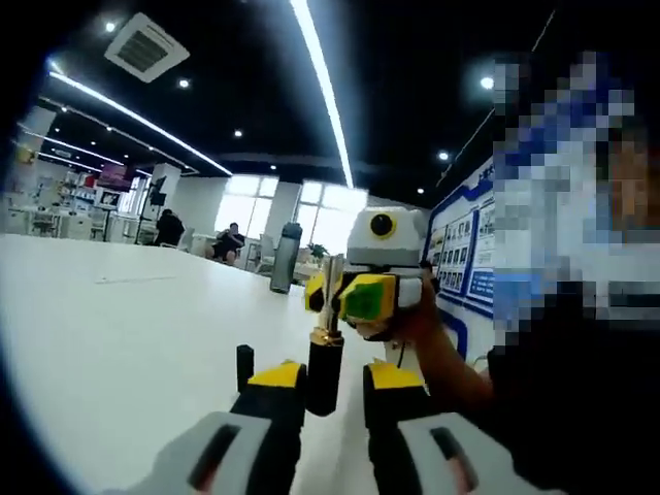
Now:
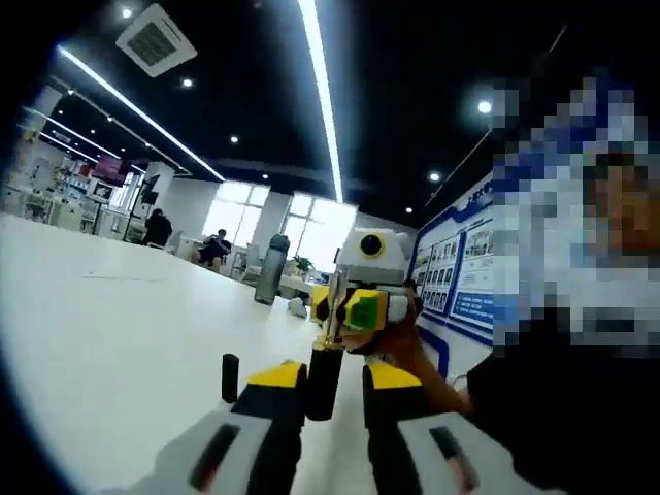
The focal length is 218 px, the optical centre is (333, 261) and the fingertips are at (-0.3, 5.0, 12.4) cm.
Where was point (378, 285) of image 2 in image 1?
[392, 267]
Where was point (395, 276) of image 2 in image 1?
[409, 258]
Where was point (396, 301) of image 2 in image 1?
[407, 285]
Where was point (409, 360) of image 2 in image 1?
[428, 342]
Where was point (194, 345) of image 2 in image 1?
[208, 339]
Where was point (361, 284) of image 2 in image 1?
[373, 267]
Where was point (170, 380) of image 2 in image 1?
[183, 375]
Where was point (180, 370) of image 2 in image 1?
[194, 365]
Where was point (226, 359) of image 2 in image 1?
[240, 350]
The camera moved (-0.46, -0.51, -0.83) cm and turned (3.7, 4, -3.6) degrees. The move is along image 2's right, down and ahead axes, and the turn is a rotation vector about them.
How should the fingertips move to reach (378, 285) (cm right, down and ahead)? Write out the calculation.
In image 1: (392, 267)
Lens distortion: small
Without the rotation = (392, 267) rotated by (-3.7, -4, 3.6) degrees = (375, 284)
Shift in x = 375 - 378 = -3 px, too small to triangulate
Depth by eye ≈ 22.4 cm
Right of the camera = (x - centre x) × depth / focal length = (378 - 333) × 22.4 / 218 = 4.6 cm
Down from the camera = (y - centre y) × depth / focal length = (285 - 261) × 22.4 / 218 = 2.5 cm
From the fingertips = (right, down, depth) - fingertips = (4.6, 2.5, 22.4) - (-0.3, 5.0, 12.4) = (4.9, -2.5, 10.0) cm
Would the fingertips close on that exact spot? no
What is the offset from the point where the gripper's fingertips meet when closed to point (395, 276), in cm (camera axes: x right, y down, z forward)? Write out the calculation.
In image 1: (409, 258)
Lens distortion: small
Without the rotation = (409, 258) rotated by (-3.7, -4, 3.6) degrees = (392, 276)
Shift in x = 392 - 395 = -3 px, too small to triangulate
Depth by eye ≈ 22.3 cm
Right of the camera ≈ 6.5 cm
Down from the camera ≈ 1.7 cm
From the fingertips = (right, down, depth) - fingertips = (6.5, 1.7, 22.3) - (-0.3, 5.0, 12.4) = (6.8, -3.3, 9.9) cm
Would the fingertips close on that exact spot? no
